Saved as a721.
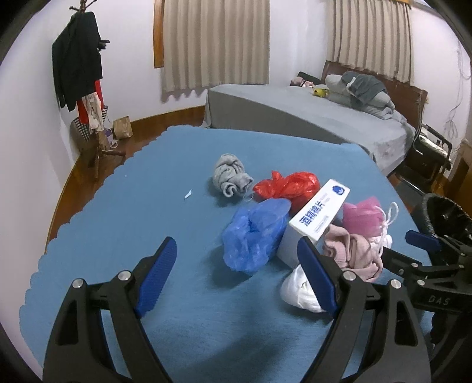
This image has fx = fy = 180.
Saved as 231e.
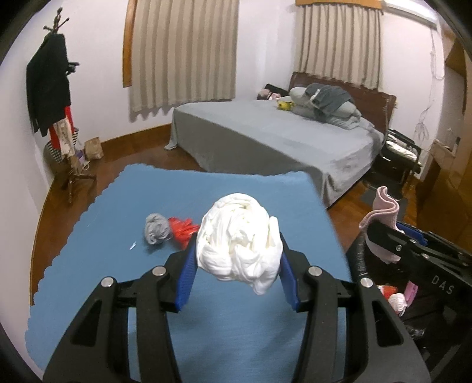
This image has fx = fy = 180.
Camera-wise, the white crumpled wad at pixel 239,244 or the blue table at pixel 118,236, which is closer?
The white crumpled wad.
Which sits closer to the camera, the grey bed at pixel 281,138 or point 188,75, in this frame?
The grey bed at pixel 281,138.
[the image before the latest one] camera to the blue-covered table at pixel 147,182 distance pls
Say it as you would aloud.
Twenty-nine centimetres.
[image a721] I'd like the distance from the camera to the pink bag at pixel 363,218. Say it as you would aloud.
Fifteen centimetres.
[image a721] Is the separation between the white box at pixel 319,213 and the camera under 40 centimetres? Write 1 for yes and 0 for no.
1
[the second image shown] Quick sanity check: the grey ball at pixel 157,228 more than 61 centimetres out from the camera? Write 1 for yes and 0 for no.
0
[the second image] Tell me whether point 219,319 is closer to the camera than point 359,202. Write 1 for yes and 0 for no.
1
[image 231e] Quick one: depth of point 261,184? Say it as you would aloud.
Forty-eight centimetres.
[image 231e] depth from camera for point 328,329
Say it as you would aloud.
Four centimetres.
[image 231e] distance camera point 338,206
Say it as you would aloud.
One hundred twenty-three centimetres.
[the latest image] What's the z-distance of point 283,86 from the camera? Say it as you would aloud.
Two hundred eighty-four centimetres.
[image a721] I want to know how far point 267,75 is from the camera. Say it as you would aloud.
Two hundred thirty-seven centimetres.
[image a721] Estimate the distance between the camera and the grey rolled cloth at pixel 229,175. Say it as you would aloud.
Twenty-four centimetres.
